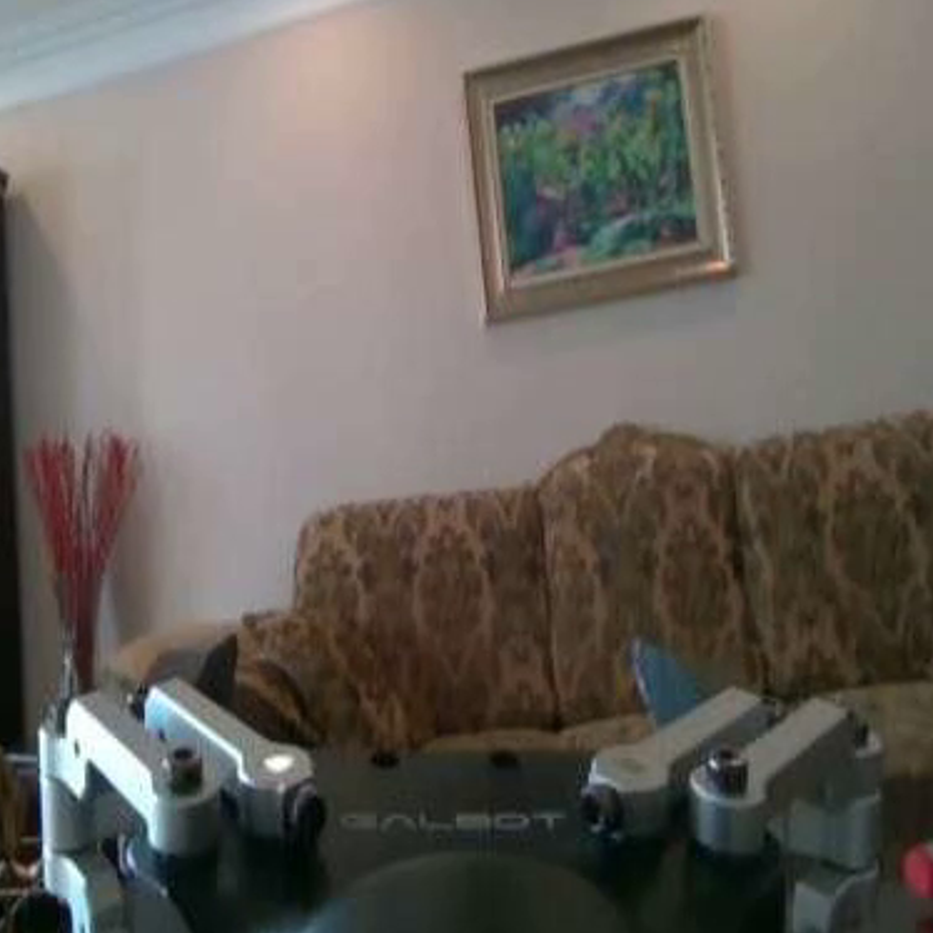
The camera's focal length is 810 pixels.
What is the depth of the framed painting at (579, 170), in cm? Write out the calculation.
Real size ≈ 78.5 cm
Edges: (475, 184), (720, 153)
Size in the image = √((720 - 475)² + (184 - 153)²) = 247 px
Depth = focal length × real size / size in the image = 810 × 78.5 / 247 = 257.4 cm
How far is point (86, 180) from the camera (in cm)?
311.4
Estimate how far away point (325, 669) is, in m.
1.96
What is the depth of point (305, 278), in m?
2.86
